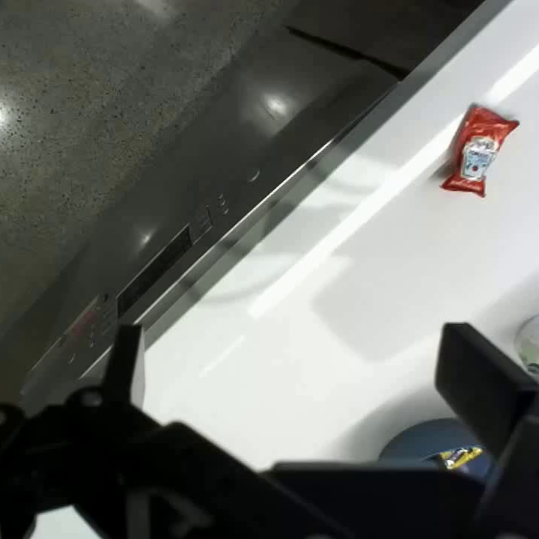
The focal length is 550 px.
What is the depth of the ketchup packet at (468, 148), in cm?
42.8
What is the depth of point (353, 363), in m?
0.526
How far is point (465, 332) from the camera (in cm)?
14.7
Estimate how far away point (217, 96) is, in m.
1.213
